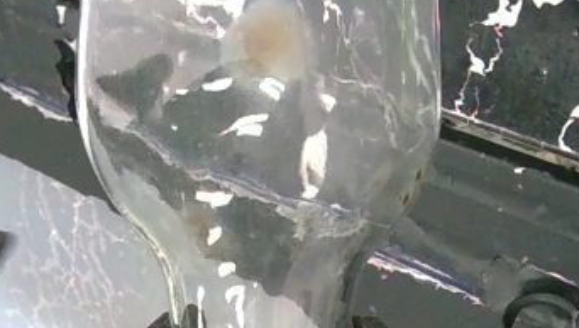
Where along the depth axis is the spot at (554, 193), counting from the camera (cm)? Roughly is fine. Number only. 25
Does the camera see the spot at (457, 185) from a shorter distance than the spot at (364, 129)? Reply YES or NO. NO
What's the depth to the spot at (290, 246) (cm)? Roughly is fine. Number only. 11
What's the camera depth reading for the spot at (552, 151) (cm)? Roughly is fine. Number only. 25
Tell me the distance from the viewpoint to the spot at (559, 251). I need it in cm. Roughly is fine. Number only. 26
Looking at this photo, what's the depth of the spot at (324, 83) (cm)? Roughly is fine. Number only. 11
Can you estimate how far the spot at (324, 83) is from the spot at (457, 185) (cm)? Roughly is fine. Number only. 18
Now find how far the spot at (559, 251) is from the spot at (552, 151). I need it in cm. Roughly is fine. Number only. 4
